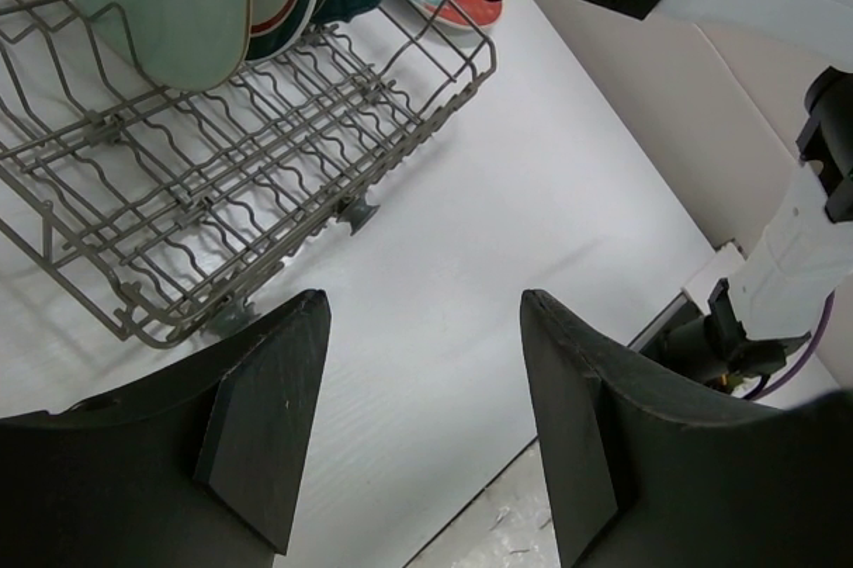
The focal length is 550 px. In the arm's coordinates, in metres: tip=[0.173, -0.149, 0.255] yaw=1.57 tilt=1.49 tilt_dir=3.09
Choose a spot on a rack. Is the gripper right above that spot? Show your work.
Rack: at (203, 204)
Spot straight below the gripper: (219, 465)
Error right in the image ≈ -0.050 m
Error up in the image ≈ 0.166 m
Image right, in the arm's axes = (cos(yaw), sin(yaw)) = (cos(1.57), sin(1.57)) = (0.001, 1.000)
Image up, in the arm's axes = (-sin(yaw), cos(yaw)) = (-1.000, 0.001)
Move = error right * image right + error up * image up = -0.050 * (0.001, 1.000) + 0.166 * (-1.000, 0.001) = (-0.166, -0.050) m
New position = tip + move = (0.173, -0.149) + (-0.166, -0.050) = (0.007, -0.199) m
Length of the move = sqrt((-0.166)^2 + (-0.050)^2) = 0.173 m
Lined up (within 0.02 m)? 0.173 >= 0.02, so no
